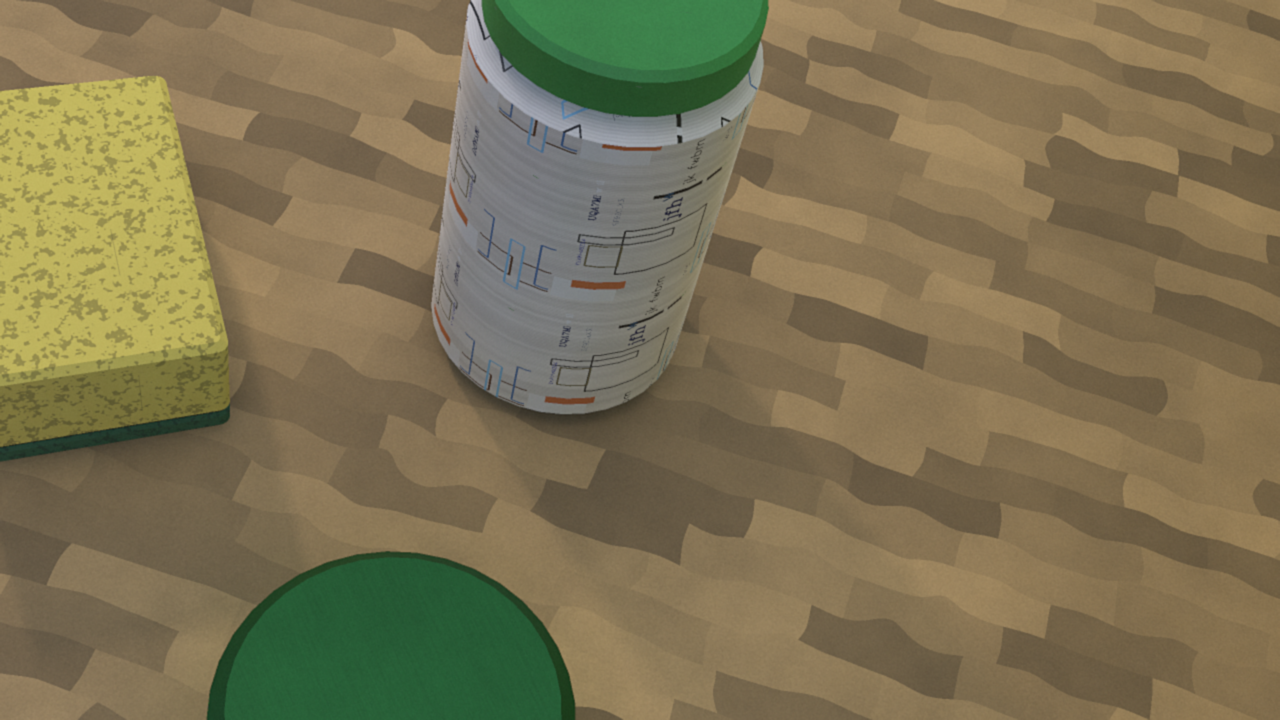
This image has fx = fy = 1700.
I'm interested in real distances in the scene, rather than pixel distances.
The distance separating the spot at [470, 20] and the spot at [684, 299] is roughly 103 millimeters.
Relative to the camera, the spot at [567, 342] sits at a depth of 456 millimeters.
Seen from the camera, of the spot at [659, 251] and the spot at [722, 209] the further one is the spot at [722, 209].
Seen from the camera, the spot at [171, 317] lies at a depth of 442 millimeters.
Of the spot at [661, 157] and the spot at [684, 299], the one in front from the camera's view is the spot at [661, 157].
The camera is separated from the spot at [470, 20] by 411 millimeters.
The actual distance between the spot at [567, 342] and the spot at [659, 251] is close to 41 millimeters.
